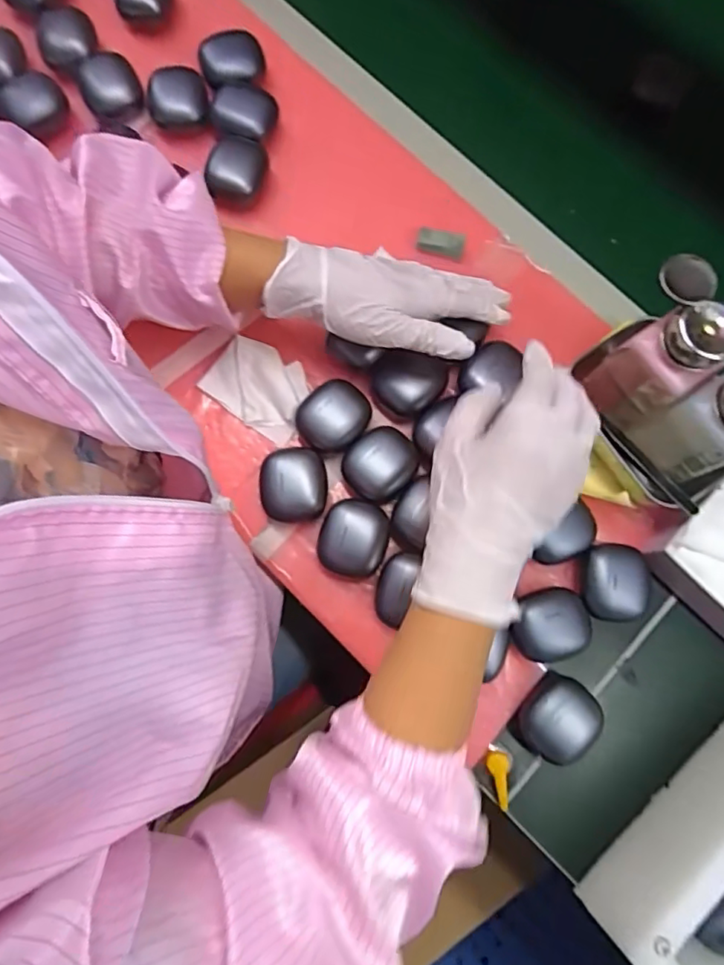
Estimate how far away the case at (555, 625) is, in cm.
41.0
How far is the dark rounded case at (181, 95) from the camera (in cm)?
49.3
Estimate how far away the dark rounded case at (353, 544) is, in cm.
42.9
